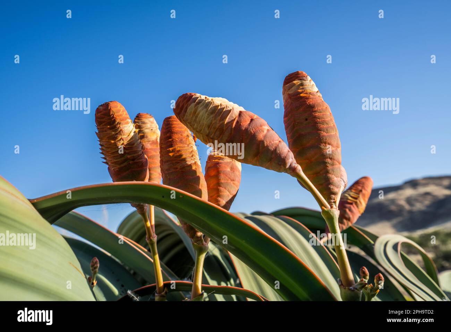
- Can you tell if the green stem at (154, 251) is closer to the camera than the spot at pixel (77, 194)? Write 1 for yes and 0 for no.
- 0
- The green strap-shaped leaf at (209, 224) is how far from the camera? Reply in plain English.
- Roughly 21.0cm.
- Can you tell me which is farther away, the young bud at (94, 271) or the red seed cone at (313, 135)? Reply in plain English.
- The young bud is the more distant one.
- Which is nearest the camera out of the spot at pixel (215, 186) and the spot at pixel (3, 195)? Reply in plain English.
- Closer: the spot at pixel (3, 195)
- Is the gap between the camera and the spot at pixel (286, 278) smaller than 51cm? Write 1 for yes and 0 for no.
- 1
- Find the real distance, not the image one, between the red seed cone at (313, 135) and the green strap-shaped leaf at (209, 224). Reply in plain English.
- Approximately 6.5cm.
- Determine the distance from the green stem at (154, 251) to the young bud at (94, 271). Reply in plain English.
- That's roughly 6.1cm.
